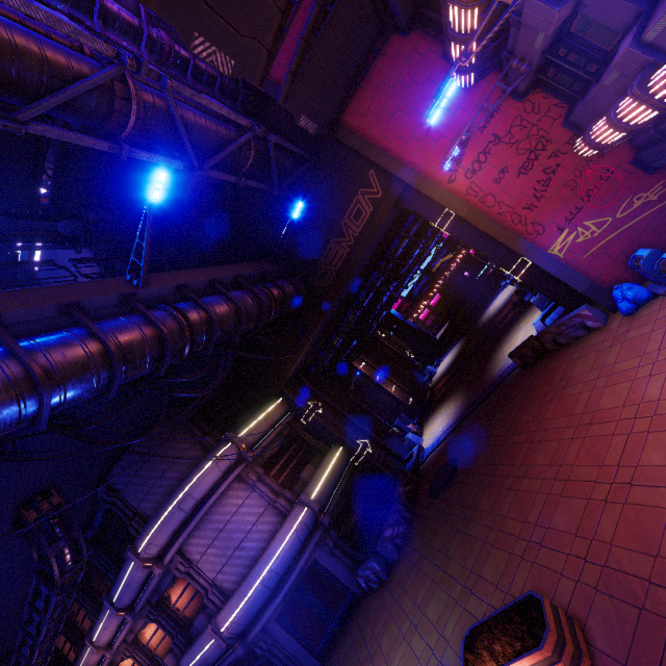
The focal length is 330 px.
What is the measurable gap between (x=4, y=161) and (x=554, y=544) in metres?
19.1

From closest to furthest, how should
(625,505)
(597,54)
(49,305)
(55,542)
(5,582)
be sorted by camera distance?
(625,505) < (49,305) < (597,54) < (55,542) < (5,582)

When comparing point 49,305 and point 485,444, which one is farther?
point 485,444

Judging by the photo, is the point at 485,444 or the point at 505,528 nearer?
the point at 505,528

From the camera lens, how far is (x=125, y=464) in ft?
50.3

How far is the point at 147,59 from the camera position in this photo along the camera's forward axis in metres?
9.70

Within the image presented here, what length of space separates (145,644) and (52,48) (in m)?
26.9

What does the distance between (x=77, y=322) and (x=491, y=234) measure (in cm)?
1349

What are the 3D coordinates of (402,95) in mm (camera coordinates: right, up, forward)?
(2586, 8887, 12445)

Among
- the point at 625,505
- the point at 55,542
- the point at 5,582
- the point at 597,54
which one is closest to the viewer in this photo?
the point at 625,505

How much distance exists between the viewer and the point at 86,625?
69.1 ft

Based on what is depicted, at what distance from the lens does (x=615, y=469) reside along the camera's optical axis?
751 centimetres

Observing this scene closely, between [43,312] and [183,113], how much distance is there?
663 centimetres

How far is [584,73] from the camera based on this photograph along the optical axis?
8.54 meters

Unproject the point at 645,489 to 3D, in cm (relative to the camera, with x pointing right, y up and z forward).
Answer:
(619, -310, 659)

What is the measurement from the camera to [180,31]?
6.53 meters

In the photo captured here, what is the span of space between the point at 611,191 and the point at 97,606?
104 ft

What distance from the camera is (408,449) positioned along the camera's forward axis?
2189cm

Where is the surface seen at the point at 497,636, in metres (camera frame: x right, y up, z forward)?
(3.13, -5.76, 6.32)

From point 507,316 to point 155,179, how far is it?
23019 millimetres

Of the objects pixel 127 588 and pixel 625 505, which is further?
pixel 127 588

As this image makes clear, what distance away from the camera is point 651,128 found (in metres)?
9.17

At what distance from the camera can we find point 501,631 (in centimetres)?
622
